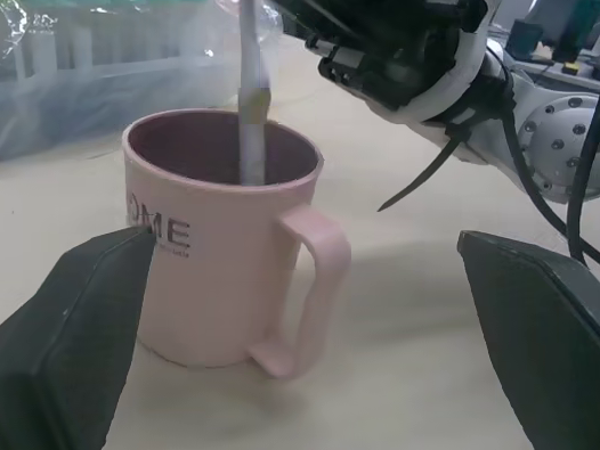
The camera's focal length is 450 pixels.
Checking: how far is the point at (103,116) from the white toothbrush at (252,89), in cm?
Around 22.2 centimetres.
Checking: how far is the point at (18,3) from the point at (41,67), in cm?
Around 4.1 centimetres.
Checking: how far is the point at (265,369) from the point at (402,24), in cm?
Around 15.6 centimetres.
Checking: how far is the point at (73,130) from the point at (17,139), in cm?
Around 3.9 centimetres.
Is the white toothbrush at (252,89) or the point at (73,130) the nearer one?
The white toothbrush at (252,89).
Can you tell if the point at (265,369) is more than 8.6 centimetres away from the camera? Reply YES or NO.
YES.
